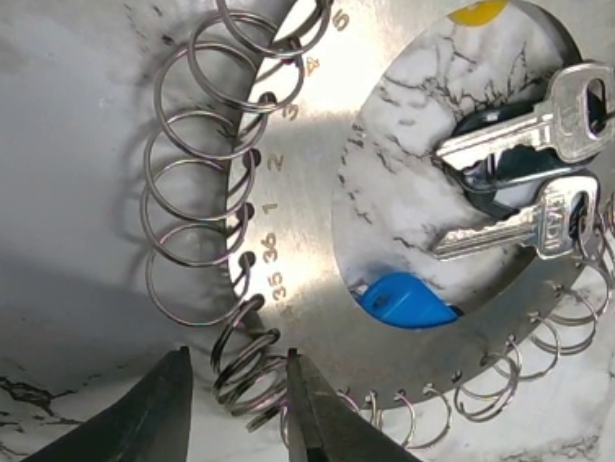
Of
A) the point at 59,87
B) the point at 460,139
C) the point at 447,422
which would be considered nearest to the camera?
the point at 59,87

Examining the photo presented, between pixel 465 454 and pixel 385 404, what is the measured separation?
0.069 m

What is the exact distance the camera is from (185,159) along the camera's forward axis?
13.3 centimetres

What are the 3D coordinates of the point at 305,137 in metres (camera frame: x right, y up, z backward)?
(-0.001, 0.020, -0.140)

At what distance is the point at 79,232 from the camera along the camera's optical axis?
0.415 ft

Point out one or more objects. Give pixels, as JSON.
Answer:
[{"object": "keyring", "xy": [310, 214]}]

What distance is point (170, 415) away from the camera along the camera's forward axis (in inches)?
4.32

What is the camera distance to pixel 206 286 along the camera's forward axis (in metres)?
0.147

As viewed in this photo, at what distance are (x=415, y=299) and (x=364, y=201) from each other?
33 mm

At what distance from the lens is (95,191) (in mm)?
125

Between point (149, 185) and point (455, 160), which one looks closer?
point (149, 185)

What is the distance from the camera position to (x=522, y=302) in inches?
8.06

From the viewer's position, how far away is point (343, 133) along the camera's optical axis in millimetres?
145

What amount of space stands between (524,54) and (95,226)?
118 mm

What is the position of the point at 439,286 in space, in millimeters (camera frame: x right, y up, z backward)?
(39, -17, -191)

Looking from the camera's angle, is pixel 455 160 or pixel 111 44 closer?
pixel 111 44

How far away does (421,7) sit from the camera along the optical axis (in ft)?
0.475

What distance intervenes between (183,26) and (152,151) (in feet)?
0.080
